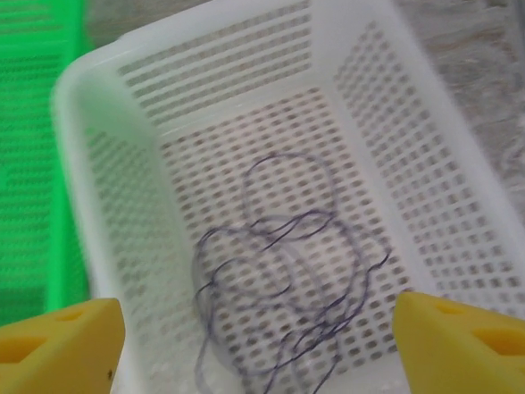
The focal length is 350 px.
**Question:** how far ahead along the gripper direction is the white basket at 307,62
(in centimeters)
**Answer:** 28.5

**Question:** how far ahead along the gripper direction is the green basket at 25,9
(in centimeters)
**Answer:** 32.2

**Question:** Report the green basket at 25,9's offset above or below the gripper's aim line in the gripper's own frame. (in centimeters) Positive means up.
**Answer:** 7.9

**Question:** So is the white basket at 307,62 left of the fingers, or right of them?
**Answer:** right

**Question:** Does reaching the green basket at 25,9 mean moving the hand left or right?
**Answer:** left

